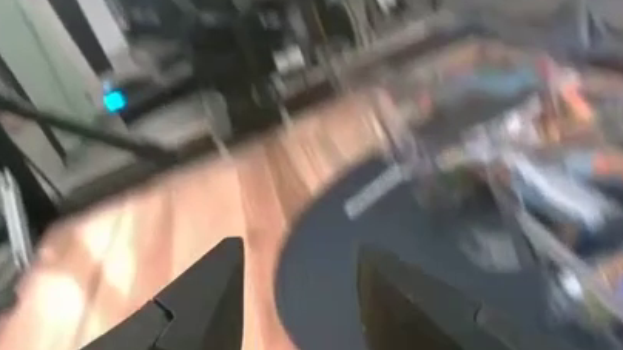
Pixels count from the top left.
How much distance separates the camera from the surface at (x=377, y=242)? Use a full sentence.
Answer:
Looking through the camera, the surface at (x=377, y=242) is about 431mm away.
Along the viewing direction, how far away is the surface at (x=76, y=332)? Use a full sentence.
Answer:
Measured from the camera, the surface at (x=76, y=332) is 474mm away.
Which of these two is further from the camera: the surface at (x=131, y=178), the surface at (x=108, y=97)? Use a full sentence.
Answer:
Out of the surface at (x=131, y=178) and the surface at (x=108, y=97), the one further from the camera is the surface at (x=108, y=97).
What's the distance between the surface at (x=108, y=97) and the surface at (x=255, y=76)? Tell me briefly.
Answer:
Straight-line distance, the surface at (x=108, y=97) to the surface at (x=255, y=76): 461mm.
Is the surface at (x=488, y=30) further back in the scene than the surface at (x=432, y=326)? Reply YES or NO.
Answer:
YES
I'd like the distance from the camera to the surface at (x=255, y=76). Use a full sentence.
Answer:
The range from the camera to the surface at (x=255, y=76) is 779mm.
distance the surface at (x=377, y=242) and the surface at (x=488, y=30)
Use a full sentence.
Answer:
The segment joining the surface at (x=377, y=242) and the surface at (x=488, y=30) has a length of 466mm.
